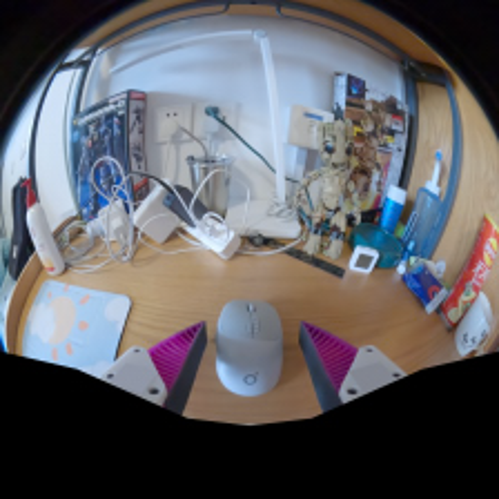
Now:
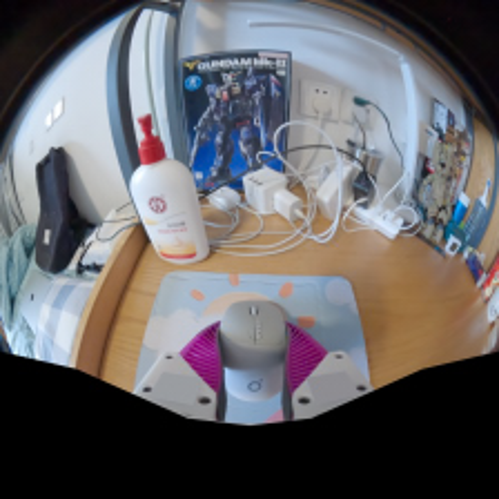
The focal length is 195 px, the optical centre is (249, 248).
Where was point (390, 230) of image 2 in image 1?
[215, 248]
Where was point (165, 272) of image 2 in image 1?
[45, 280]
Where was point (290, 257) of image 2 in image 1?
[102, 275]
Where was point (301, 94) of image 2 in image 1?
[155, 123]
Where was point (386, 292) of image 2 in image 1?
[170, 320]
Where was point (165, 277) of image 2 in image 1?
[44, 283]
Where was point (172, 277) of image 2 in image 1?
[46, 283]
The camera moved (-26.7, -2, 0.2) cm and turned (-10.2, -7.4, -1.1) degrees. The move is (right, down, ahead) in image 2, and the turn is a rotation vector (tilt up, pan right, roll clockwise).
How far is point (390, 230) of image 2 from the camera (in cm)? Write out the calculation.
Same point in image 1: (215, 248)
Lens distortion: too large to triangulate
Depth by eye ~ 28.1 cm
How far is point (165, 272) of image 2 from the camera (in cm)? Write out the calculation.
Same point in image 1: (45, 280)
Lens distortion: too large to triangulate
Depth by eye ~ 26.4 cm
